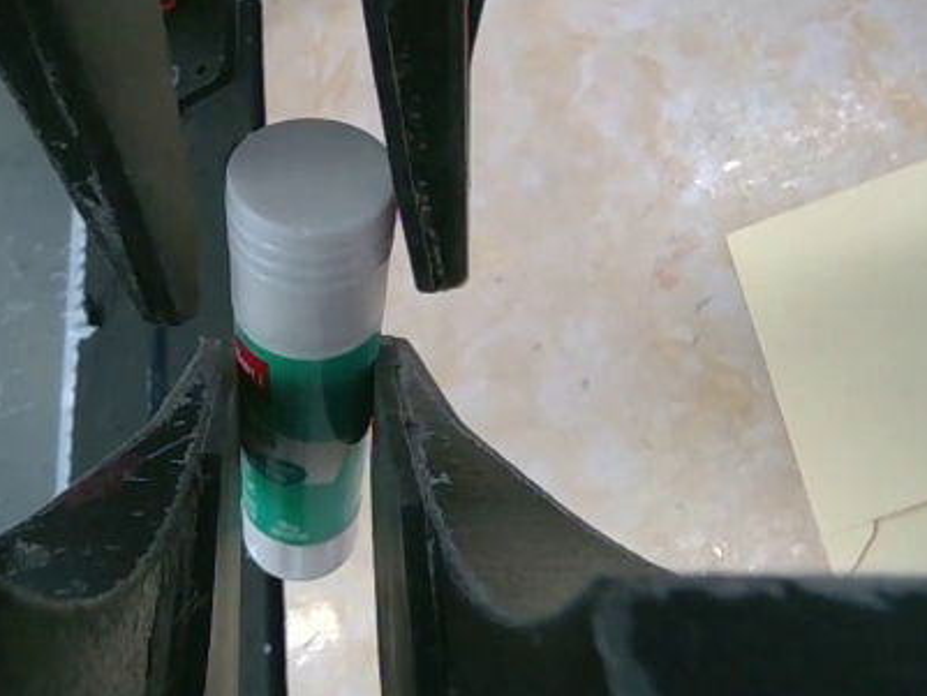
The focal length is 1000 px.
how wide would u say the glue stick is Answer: 1.8 centimeters
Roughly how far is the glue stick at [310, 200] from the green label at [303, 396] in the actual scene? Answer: 3.1 centimeters
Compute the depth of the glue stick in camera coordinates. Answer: 11.0 centimeters
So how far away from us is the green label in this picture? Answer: 12.8 centimeters
